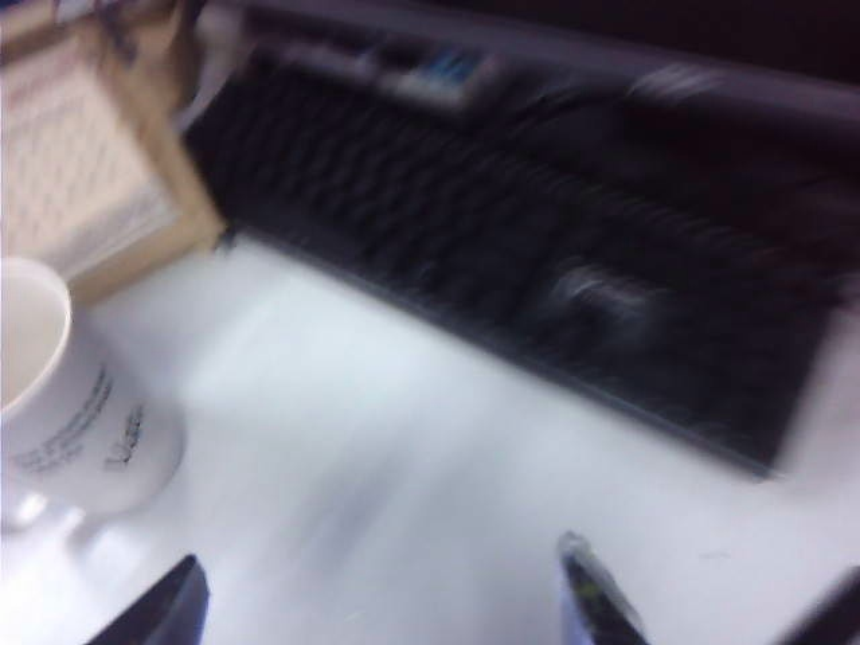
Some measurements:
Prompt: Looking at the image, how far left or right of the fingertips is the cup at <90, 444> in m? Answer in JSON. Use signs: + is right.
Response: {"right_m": -0.147}

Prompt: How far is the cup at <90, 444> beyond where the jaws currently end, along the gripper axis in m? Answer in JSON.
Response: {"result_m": 0.138}

